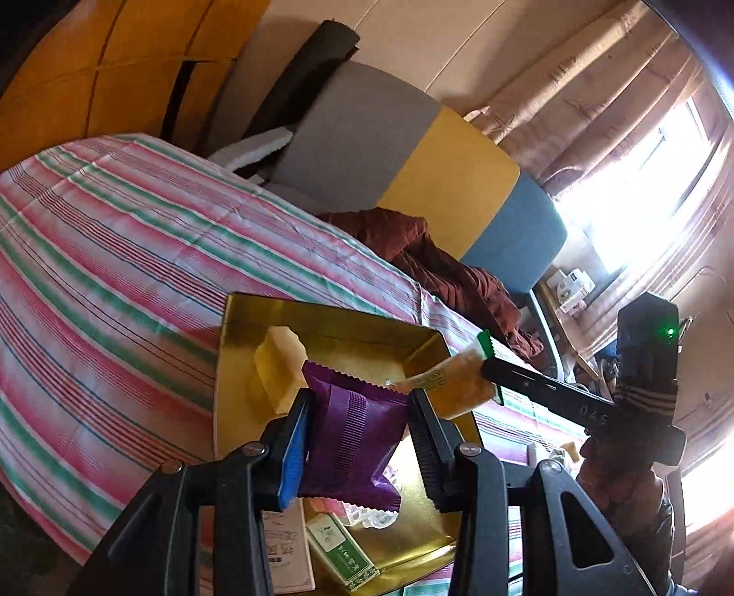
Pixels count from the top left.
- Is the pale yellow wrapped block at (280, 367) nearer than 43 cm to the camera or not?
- yes
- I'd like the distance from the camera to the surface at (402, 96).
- Looks like 71.7 cm.
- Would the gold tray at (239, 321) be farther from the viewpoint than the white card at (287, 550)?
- yes
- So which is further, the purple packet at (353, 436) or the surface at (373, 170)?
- The more distant is the surface at (373, 170).
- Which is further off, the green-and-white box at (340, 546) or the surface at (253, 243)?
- That's the surface at (253, 243).
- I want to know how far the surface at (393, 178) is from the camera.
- That's 86.2 cm.
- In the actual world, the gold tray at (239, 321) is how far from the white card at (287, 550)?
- 22.1 cm
